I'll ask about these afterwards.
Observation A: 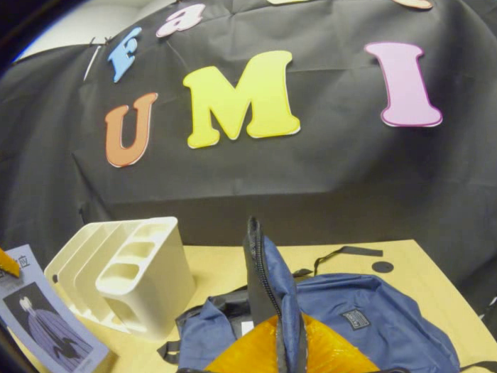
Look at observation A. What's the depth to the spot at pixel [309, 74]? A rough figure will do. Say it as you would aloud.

fifty-seven centimetres

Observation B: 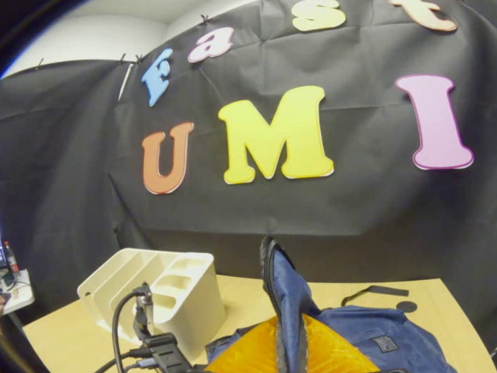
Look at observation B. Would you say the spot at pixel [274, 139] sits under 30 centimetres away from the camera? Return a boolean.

false

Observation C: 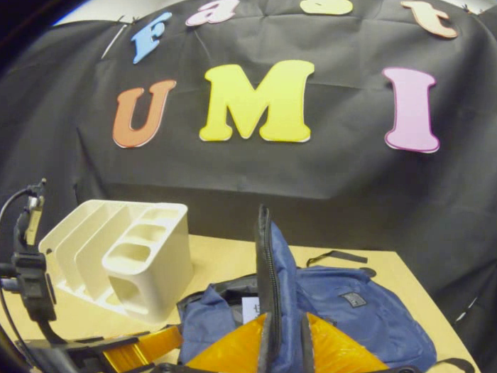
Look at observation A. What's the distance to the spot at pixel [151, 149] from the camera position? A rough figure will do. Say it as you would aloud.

eighty-one centimetres

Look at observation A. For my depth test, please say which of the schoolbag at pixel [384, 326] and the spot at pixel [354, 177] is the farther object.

the spot at pixel [354, 177]

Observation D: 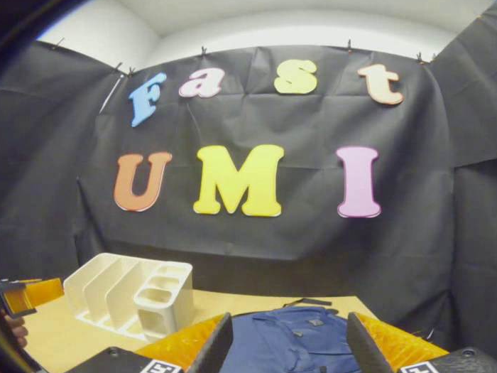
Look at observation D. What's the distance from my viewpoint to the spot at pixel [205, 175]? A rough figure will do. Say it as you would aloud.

ninety-six centimetres

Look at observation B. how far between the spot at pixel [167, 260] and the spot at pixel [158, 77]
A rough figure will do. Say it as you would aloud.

one hundred three centimetres

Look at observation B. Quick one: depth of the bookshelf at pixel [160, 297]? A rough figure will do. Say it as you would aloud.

forty centimetres

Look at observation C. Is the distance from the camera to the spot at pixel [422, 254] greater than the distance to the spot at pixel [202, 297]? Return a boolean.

true

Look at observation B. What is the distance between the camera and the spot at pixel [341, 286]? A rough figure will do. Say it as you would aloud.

fifty-eight centimetres

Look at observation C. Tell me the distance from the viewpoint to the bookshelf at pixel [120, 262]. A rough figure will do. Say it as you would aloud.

thirty-six centimetres

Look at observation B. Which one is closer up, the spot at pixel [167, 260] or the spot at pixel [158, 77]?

the spot at pixel [167, 260]

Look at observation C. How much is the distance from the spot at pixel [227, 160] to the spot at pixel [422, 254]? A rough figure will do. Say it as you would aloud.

seventy-two centimetres

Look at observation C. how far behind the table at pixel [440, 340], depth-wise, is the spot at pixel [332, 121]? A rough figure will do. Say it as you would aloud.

forty centimetres

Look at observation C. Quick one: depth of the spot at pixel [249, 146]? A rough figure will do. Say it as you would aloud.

seventy-two centimetres

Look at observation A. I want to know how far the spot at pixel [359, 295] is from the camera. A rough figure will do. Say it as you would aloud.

thirty-five centimetres

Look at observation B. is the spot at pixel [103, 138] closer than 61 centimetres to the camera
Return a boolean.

false

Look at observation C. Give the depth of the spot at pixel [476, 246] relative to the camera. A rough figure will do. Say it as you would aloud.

forty-six centimetres

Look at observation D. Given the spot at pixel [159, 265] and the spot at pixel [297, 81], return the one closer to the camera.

the spot at pixel [159, 265]

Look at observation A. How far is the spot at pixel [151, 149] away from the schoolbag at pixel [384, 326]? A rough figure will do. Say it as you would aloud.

eighty-nine centimetres

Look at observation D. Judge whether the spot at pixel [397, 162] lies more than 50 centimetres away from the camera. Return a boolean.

true

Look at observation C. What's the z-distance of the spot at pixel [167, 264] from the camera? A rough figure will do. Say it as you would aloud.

thirty-eight centimetres

